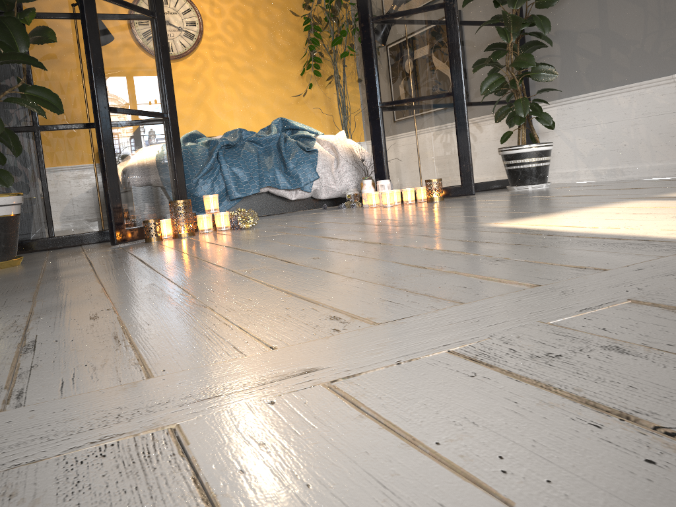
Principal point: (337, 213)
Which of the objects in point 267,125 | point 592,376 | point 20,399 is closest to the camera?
point 592,376

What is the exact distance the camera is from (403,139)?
12.5 feet

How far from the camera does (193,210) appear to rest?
3.82 m

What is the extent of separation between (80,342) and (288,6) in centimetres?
605

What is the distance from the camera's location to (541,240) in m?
1.50

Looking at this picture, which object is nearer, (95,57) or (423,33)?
(95,57)

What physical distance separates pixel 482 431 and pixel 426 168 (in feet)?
11.1

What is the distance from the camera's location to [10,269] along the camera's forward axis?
2.28 meters

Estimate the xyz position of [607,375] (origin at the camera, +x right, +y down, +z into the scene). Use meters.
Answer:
(0.26, 0.16, 0.56)

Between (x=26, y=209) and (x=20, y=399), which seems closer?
(x=20, y=399)

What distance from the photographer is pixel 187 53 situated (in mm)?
5923

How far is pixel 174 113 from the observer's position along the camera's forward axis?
3.31 metres

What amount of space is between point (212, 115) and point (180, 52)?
2.28 feet

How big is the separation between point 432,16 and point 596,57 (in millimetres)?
1157

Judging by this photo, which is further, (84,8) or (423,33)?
(423,33)

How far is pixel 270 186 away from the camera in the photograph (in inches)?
157

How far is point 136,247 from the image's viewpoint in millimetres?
2654

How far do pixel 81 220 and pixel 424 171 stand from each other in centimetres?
207

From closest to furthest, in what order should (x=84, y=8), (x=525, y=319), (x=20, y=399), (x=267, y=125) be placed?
(x=20, y=399)
(x=525, y=319)
(x=84, y=8)
(x=267, y=125)

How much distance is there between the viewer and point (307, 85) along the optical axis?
6.53 metres

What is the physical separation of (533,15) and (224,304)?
3226mm

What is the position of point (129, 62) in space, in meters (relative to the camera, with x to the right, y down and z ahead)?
(-1.07, -0.77, 2.98)

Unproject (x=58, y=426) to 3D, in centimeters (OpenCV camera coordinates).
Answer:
(-28, 21, 58)
